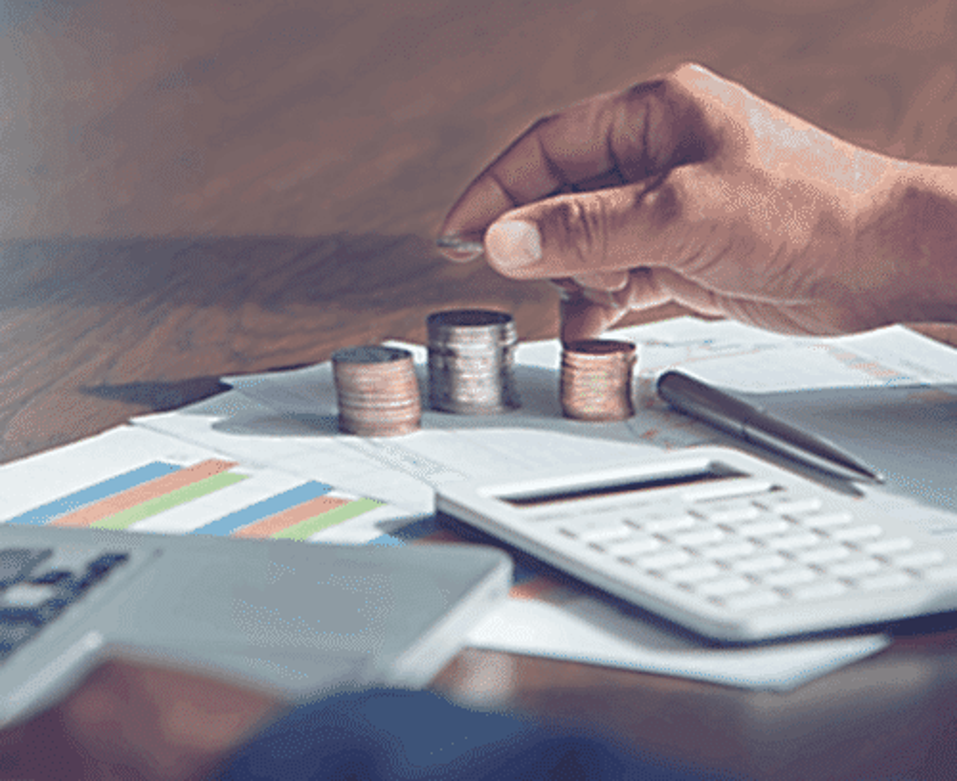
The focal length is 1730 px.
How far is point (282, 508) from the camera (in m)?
0.429
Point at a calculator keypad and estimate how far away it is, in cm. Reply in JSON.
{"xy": [758, 550], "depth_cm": 37.2}
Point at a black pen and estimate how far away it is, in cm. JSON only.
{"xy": [758, 427], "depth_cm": 47.7}
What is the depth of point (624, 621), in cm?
36.1
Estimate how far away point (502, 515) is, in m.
0.392
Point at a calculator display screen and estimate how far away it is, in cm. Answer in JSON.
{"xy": [623, 487], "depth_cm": 42.6}
